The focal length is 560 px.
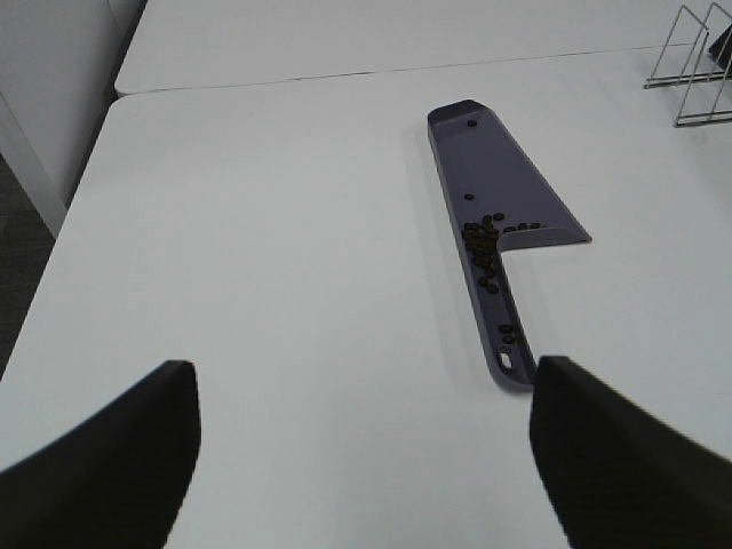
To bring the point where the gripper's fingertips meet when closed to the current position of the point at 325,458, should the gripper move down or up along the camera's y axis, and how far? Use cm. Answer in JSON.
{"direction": "down", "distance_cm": 10.3}

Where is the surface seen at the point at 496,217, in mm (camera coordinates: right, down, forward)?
(118, -28, 501)

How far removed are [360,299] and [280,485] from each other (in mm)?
151

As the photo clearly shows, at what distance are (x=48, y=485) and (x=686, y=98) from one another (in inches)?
26.90

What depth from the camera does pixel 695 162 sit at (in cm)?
53.9

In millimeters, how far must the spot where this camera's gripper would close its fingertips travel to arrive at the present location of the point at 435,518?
256

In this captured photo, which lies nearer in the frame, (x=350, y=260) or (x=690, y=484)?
(x=690, y=484)

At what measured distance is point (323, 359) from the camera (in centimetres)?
41.4

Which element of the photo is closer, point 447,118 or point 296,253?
point 296,253

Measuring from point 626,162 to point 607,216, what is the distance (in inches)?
3.11

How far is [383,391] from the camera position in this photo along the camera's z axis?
39.5 cm

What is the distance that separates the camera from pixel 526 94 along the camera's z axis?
621 mm

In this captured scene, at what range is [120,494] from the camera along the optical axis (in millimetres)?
84

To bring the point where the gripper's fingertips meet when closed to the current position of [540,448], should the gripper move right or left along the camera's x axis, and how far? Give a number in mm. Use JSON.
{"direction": "right", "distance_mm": 36}

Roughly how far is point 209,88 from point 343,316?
0.35 m

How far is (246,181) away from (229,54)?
235 millimetres

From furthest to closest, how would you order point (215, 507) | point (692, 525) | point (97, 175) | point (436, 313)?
1. point (97, 175)
2. point (436, 313)
3. point (215, 507)
4. point (692, 525)

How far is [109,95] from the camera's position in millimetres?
696

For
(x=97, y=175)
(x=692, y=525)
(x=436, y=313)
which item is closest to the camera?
(x=692, y=525)

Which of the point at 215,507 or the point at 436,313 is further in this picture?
the point at 436,313

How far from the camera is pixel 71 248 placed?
1.612ft

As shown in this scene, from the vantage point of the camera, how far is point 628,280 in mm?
452

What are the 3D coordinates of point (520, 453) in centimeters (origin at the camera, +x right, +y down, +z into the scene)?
(10.1, 13.1, 36.4)

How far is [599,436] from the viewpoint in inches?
3.62

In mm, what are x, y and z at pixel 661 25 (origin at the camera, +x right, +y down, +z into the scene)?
(370, -278, 707)

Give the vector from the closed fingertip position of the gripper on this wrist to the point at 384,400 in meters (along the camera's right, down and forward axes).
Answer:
(0.015, 0.073, 0.269)
